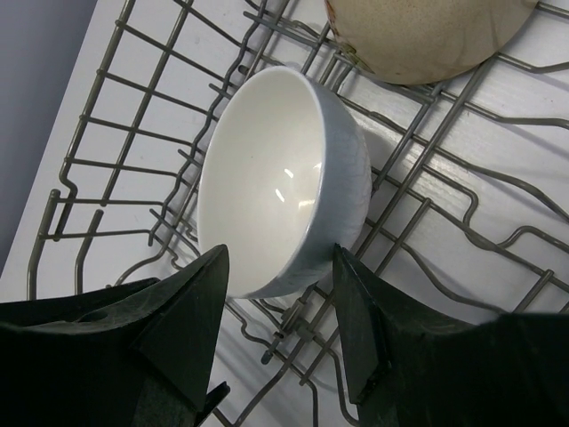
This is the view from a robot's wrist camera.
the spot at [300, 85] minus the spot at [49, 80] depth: -9 inches
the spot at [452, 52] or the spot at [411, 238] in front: the spot at [452, 52]
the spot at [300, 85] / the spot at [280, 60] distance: 4 inches
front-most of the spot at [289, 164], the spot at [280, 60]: the spot at [289, 164]
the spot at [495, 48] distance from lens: 7 inches
